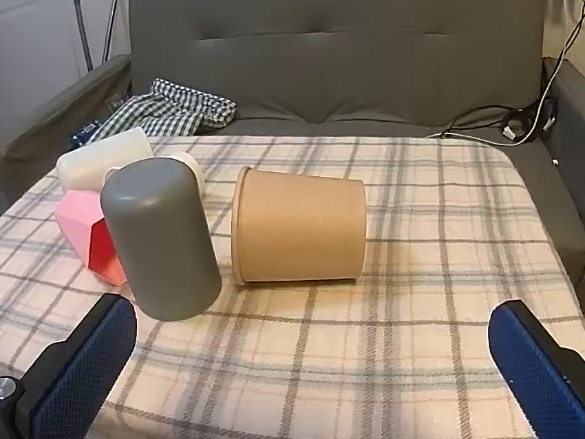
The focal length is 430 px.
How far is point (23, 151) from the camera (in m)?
0.845
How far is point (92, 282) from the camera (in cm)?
32.0
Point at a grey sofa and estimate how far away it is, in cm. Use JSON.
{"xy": [342, 45], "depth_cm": 103.9}
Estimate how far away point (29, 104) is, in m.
1.545
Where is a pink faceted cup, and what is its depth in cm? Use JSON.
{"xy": [87, 231], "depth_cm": 29.1}
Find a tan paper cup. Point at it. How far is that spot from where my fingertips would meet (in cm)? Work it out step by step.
Where the fingertips would meet: at (317, 293), depth ≈ 12.9 cm
Tan paper cup: at (297, 223), depth ≈ 27.7 cm
Forward = object depth - fingertip depth = 27.7 - 12.9 = 14.8 cm
Right of the fingertips ≈ -1.2 cm
Down from the fingertips ≈ -0.6 cm
Distance = √(forward² + right² + down²) = √(14.8² + (-1.2)² + (-0.6)²) = 14.9 cm
